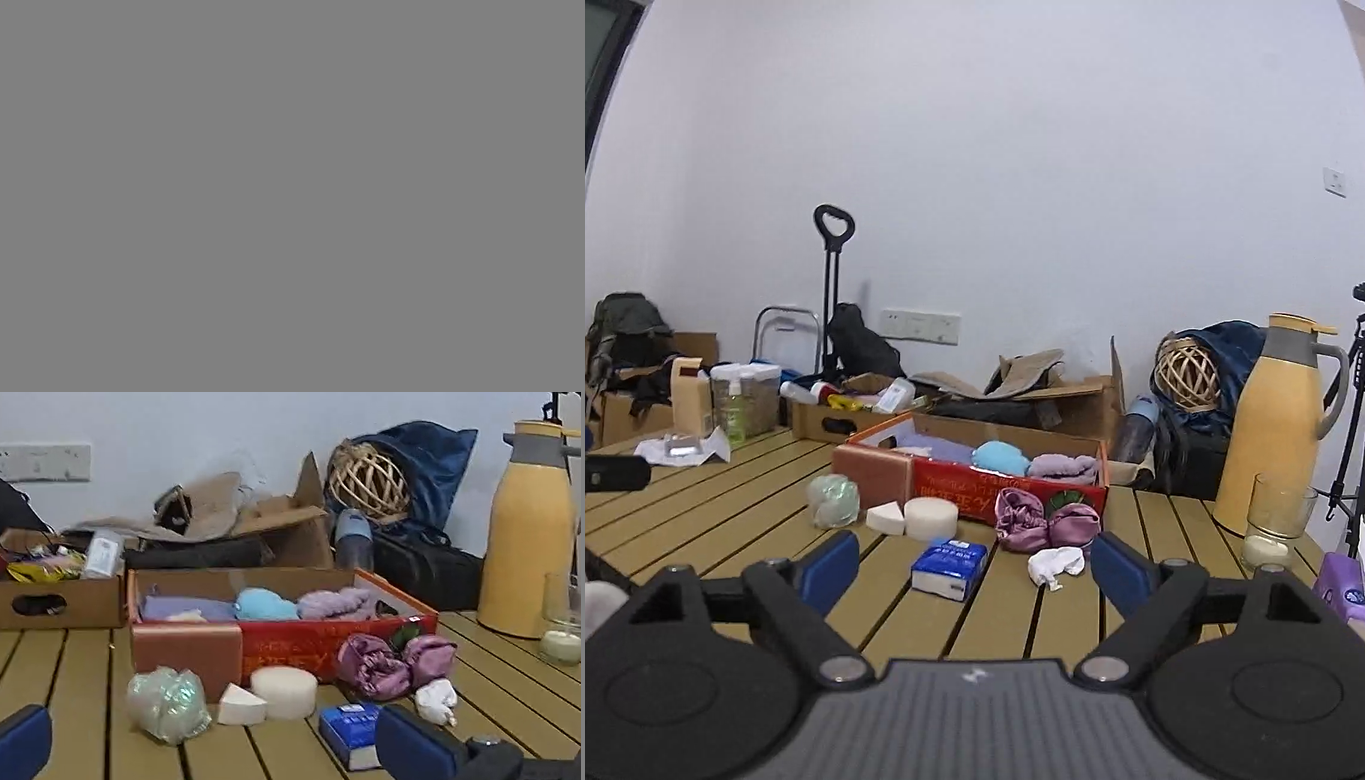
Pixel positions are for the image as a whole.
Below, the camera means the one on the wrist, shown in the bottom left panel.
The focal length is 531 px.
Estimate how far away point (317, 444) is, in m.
1.267
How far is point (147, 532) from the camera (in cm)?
84.2
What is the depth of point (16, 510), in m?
0.986
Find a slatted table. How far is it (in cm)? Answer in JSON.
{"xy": [76, 675], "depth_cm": 53.2}
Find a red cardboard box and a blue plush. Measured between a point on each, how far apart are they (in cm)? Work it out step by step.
Red cardboard box: pixel (289, 647), depth ≈ 51.0 cm
Blue plush: pixel (264, 603), depth ≈ 65.7 cm
Offset in the image plane ≈ 3.7 cm
Depth offset = 65.7 - 51.0 = 14.7 cm
Distance = √(offset in the image plane² + depth offset²) = √(3.7² + 14.7²) = 15.2 cm
